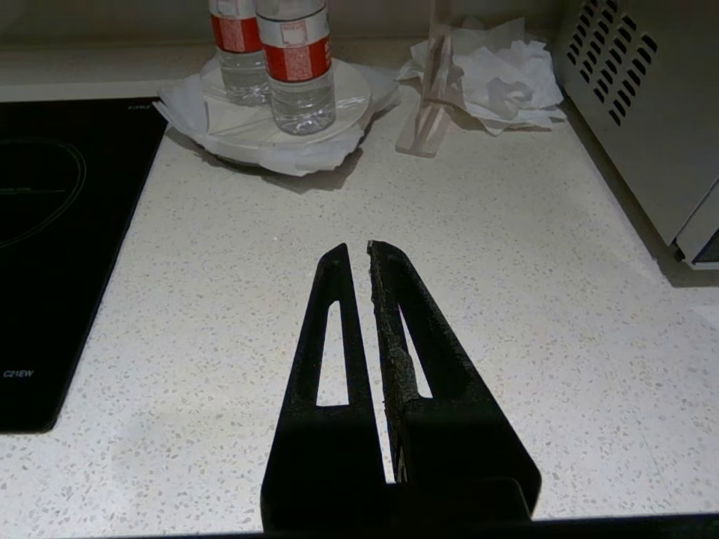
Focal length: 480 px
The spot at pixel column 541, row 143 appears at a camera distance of 53.0 cm.
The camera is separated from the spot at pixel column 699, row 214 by 36.8 cm.
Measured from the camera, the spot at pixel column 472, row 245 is 42.9 cm away.
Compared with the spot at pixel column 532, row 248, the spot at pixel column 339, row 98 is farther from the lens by 8.7 cm.
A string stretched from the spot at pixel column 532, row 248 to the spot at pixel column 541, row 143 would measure 16.2 cm.
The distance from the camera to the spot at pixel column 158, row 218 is 44.2 cm.
